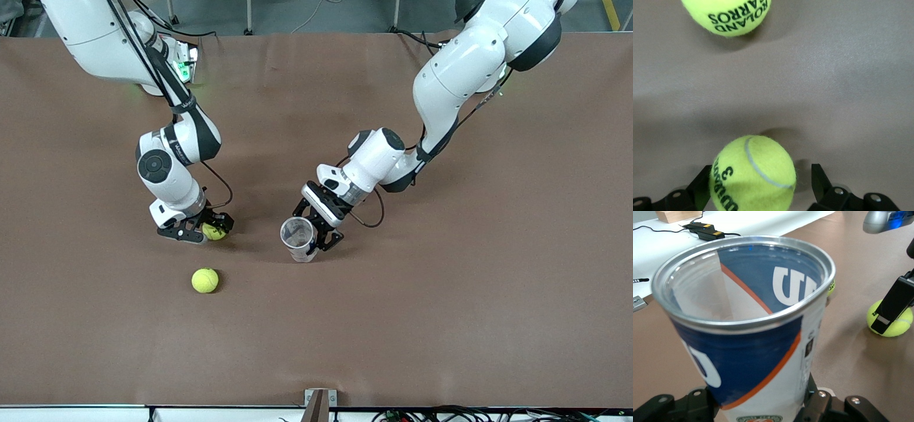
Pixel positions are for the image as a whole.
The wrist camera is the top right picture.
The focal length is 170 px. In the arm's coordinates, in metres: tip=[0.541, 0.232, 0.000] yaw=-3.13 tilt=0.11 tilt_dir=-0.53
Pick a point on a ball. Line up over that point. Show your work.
Ball: at (752, 176)
Going straight down, the gripper lands at: (763, 168)
Offset right in the picture ≈ 0.001 m
Offset up in the picture ≈ 0.019 m, ignoring height (the point only appears below the landing spot because of the viewpoint)
Picture right, in the arm's axes = (cos(yaw), sin(yaw)) = (cos(-3.13), sin(-3.13)) = (-1.000, -0.012)
Picture up, in the arm's axes = (-sin(yaw), cos(yaw)) = (0.012, -1.000)
Move = offset right × picture right + offset up × picture up = 0.001 × (-1.000, -0.012) + 0.019 × (0.012, -1.000) = (-0.001, -0.019) m
Goal = tip + move = (0.541, 0.232) + (-0.001, -0.019) = (0.540, 0.213) m
Distance to move = √((-0.001)² + (-0.019)²) = 0.019 m
Lined up already (within 0.02 m)? 0.019 < 0.02, so yes
